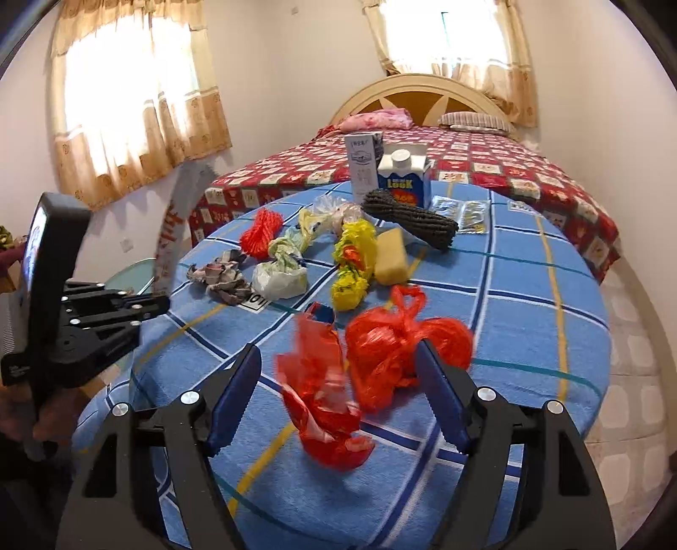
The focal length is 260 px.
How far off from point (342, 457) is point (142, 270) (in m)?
0.562

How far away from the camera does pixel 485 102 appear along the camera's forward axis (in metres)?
1.674

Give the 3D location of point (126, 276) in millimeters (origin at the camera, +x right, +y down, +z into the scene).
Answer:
(-461, -3, 445)

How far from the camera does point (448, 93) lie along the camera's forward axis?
1.797 metres

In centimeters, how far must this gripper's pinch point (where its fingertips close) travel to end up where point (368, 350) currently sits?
2.3

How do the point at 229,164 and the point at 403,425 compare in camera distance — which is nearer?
the point at 403,425

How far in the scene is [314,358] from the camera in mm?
116

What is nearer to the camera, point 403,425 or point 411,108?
point 403,425

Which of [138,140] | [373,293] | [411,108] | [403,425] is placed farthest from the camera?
[411,108]

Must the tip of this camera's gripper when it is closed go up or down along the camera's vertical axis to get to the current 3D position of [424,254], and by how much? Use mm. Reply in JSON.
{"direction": "up", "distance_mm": 64}

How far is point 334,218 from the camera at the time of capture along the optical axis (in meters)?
0.336

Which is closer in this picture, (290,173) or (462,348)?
(462,348)

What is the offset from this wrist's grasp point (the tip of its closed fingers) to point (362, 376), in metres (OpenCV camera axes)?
(0.015, 0.020, 0.013)

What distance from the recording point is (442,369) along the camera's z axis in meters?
0.086

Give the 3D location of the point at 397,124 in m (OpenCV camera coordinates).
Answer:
(0.512, -1.258, 1.838)

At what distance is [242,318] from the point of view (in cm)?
24.6

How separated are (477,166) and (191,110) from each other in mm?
2130

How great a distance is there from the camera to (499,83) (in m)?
1.511

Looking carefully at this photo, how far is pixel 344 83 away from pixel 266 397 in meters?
2.932

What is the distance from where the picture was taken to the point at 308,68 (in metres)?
2.210

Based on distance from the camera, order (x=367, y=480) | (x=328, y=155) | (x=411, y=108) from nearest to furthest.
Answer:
(x=367, y=480), (x=328, y=155), (x=411, y=108)

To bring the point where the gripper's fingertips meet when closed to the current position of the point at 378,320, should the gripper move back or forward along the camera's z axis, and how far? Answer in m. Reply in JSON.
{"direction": "forward", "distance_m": 0.024}

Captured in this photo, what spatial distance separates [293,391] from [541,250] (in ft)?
1.051

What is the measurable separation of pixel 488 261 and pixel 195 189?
0.986 ft

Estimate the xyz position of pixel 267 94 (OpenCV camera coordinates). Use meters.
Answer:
(-0.740, -2.010, 2.289)

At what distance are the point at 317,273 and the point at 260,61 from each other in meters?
3.043

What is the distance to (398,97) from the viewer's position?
2033 mm
